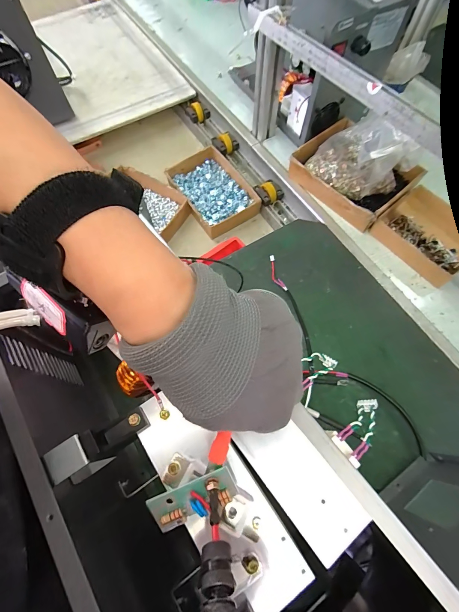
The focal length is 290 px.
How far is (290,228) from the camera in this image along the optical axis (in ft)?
1.920

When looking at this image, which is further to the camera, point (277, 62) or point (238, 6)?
point (238, 6)

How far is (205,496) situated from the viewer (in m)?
0.220

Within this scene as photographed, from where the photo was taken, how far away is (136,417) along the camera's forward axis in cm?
25.9

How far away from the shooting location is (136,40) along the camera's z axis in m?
0.868

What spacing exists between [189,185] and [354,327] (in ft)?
1.668

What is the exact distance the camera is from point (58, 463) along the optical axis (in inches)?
8.90

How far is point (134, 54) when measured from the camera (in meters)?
0.849

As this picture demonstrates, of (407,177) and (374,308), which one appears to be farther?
(407,177)

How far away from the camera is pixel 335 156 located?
1.946 feet

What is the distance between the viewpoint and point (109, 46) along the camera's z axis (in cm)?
85.1

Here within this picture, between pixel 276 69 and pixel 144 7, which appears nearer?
pixel 276 69

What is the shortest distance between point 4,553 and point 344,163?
0.699 metres

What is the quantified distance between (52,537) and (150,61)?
1086mm

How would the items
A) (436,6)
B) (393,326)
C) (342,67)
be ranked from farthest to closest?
1. (436,6)
2. (393,326)
3. (342,67)

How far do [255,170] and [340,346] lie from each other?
1.566 feet

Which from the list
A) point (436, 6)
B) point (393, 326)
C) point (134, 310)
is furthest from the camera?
point (436, 6)

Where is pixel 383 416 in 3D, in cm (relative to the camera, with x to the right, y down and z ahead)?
(23.6, 17.0, 44.6)

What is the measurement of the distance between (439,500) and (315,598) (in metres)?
0.190

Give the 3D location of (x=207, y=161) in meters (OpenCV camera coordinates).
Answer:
(-0.057, -0.371, 0.749)

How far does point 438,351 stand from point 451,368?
0.102 feet

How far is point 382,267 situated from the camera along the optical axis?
55.8 cm

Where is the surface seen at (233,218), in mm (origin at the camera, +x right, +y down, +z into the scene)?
(10, -198, 658)
